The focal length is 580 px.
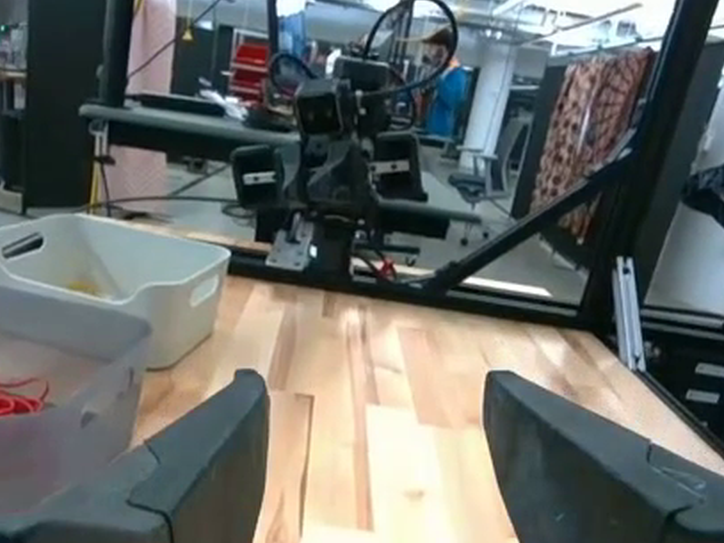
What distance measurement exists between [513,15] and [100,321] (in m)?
5.114

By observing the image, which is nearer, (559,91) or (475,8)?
(475,8)

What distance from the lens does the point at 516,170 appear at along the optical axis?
548.9 cm

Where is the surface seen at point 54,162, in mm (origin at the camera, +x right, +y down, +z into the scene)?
(-1817, -641, 3307)

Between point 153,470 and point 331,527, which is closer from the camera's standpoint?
point 153,470

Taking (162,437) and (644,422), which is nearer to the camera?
(162,437)

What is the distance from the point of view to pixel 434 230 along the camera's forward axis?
1.156m

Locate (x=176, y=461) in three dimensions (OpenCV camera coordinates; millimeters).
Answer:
(-22, 23, 67)

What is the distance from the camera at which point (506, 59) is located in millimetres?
4930

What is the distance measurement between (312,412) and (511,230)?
1.367 feet

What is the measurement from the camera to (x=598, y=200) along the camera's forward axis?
77.4 centimetres

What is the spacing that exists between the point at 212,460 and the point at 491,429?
2.14 inches

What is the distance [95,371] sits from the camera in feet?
1.277

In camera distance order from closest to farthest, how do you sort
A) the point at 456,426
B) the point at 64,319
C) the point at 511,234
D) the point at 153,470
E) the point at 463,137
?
the point at 153,470, the point at 64,319, the point at 456,426, the point at 511,234, the point at 463,137

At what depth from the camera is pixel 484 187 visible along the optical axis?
522.9 cm

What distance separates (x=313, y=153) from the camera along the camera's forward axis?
0.575 meters

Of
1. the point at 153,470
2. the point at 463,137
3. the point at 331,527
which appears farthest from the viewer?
the point at 463,137

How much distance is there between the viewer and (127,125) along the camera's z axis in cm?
108.7

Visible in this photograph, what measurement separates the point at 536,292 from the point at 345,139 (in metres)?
0.443

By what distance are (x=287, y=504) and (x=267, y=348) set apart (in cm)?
22.1

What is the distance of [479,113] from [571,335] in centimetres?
464.1

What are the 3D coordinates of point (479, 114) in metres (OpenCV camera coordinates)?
(1.007, -1.352, 5.111)

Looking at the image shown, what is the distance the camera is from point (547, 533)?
0.083 metres
